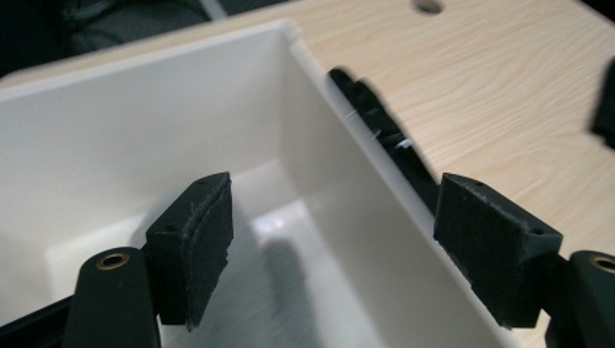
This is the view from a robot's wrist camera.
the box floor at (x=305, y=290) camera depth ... 25.6 cm
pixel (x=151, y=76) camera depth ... 18.1 cm
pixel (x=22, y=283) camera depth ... 21.9 cm
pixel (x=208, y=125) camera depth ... 23.0 cm
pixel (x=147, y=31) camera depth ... 132.7 cm
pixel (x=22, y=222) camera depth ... 22.2 cm
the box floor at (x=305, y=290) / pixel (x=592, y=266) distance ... 21.8 cm
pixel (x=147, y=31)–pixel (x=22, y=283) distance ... 138.9 cm
